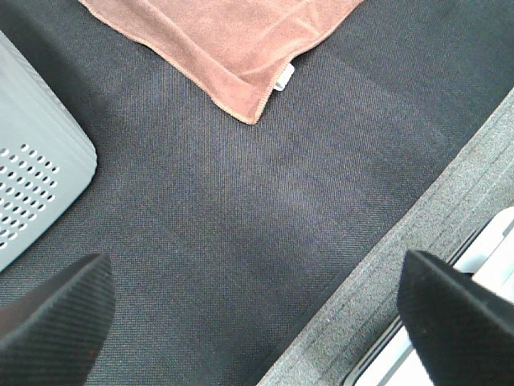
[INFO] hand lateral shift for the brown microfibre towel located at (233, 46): 1.9 centimetres to the left
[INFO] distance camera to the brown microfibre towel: 42.5 centimetres
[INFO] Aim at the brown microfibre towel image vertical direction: up
